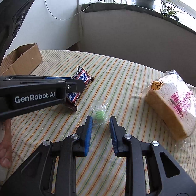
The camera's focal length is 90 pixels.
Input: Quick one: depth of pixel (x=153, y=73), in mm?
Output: approx. 186 mm
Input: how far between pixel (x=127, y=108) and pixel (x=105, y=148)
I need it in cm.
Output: approx. 6.8 cm
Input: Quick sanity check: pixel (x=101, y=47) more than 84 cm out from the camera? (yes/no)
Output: no
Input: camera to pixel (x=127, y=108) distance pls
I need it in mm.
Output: approx. 138 mm
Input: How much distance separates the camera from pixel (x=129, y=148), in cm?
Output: approx. 6.5 cm
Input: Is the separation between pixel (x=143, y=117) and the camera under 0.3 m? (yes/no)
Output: yes
